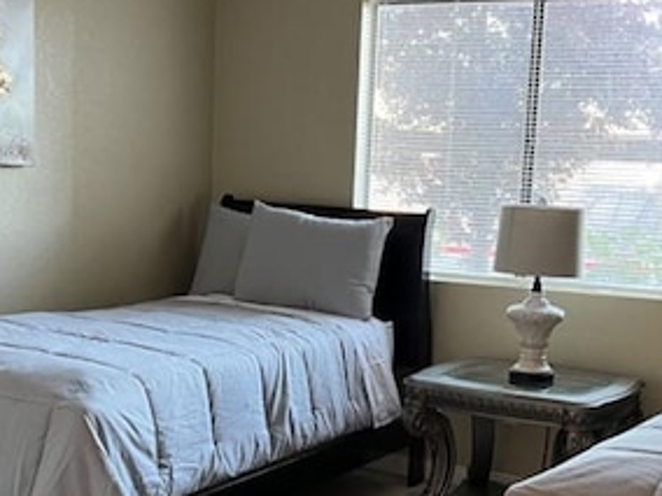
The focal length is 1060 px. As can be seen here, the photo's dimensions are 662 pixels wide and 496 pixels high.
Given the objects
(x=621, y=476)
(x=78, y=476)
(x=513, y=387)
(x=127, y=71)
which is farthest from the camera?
(x=127, y=71)

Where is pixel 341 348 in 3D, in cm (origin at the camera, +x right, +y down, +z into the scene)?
(4, 37, 386)

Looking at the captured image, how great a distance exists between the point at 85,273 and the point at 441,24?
181 cm

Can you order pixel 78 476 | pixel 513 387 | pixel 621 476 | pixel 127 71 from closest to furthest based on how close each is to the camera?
pixel 621 476, pixel 78 476, pixel 513 387, pixel 127 71

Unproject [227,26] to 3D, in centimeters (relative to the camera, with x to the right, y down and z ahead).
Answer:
(-47, -101, 498)

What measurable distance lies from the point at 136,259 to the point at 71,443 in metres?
2.02

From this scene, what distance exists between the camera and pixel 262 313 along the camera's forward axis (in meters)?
4.03

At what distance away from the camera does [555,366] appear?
164 inches

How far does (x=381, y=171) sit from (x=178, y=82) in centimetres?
99

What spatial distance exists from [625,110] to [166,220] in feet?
6.69

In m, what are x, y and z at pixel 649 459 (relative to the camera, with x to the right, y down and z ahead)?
(0.67, 0.44, 2.17)

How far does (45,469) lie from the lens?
8.89 feet

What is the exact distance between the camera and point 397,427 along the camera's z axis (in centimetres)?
423

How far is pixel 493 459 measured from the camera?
4244mm

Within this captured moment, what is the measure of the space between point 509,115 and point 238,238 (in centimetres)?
124

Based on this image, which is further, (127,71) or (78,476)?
(127,71)

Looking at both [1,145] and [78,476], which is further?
[1,145]

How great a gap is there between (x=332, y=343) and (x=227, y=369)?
66cm

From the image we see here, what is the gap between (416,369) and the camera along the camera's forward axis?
4362 millimetres

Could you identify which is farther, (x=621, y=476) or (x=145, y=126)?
(x=145, y=126)

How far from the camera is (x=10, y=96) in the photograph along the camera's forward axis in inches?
156

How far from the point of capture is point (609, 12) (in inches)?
163

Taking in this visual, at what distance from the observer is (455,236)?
14.7 feet
